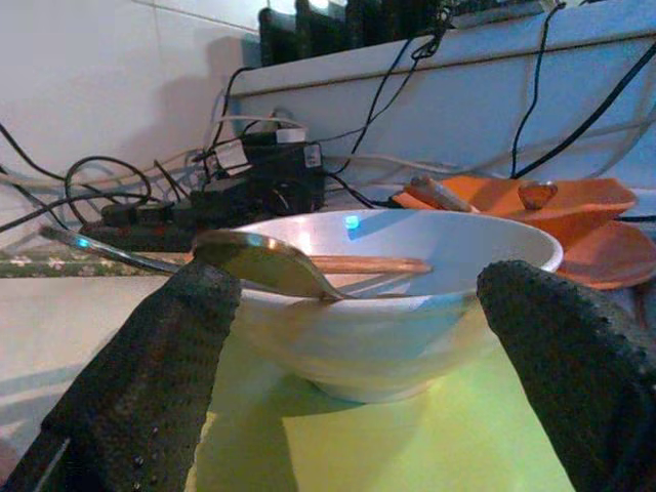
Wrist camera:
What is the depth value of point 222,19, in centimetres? Maybe 73.8 cm.
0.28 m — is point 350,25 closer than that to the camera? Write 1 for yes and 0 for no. 0
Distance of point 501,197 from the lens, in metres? About 0.428 m.
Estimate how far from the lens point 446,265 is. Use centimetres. Looks like 23.4 cm.
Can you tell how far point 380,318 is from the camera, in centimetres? The depth is 11.2 cm.
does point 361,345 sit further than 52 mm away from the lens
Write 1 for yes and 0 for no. 1
